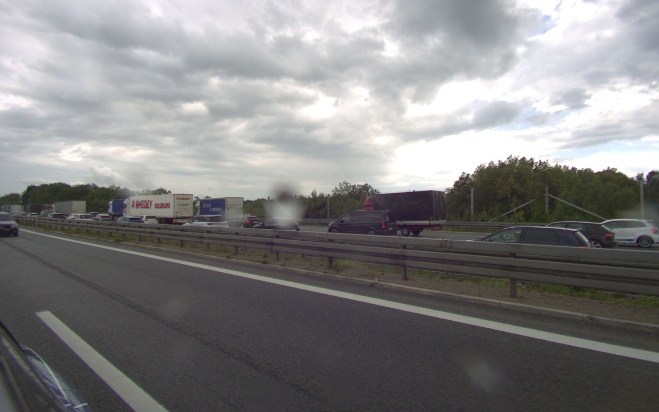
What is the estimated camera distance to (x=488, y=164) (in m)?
58.5

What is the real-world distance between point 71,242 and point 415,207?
20.5 metres

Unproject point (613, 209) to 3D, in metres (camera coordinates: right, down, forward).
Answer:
(30.86, 0.49, 36.50)

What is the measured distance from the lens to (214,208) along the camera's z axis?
43657mm

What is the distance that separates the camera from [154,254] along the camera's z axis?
11.9 metres

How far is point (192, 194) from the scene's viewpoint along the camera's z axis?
1696 inches

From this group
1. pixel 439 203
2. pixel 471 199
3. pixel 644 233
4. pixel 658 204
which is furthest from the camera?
pixel 658 204

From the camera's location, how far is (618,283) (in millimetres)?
4485

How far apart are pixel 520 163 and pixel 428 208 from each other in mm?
38390

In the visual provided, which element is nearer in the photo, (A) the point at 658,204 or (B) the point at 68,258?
(B) the point at 68,258

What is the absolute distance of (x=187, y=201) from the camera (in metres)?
42.5

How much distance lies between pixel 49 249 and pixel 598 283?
675 inches

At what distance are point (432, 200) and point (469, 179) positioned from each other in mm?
42999

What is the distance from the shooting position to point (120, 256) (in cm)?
1126

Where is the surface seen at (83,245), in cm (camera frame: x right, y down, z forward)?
(-1043, 172, 1482)

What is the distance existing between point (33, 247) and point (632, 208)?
47.1m

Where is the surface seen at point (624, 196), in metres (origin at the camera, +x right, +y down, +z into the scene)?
(30.57, -0.82, 34.85)

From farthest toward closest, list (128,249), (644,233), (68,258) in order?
(644,233) → (128,249) → (68,258)

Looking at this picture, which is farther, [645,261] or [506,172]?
[506,172]

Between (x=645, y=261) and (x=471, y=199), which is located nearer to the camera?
(x=645, y=261)

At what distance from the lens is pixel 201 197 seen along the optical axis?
1705 inches

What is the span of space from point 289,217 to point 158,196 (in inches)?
699

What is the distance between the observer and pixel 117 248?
1373 cm
